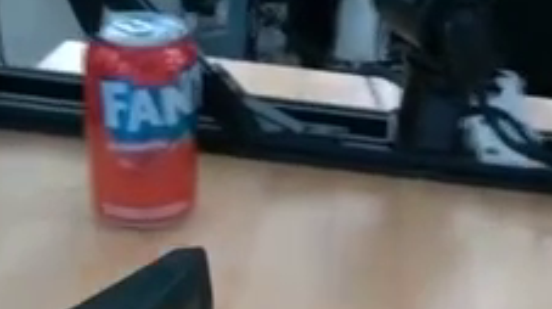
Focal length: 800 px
Input: 100 mm wide hole, the red can at x=139, y=59 pass or not
Reply YES or NO.
Output: YES.
Input: How much length does the red can at x=139, y=59 have? Answer in millimetres.
Output: 124 mm.
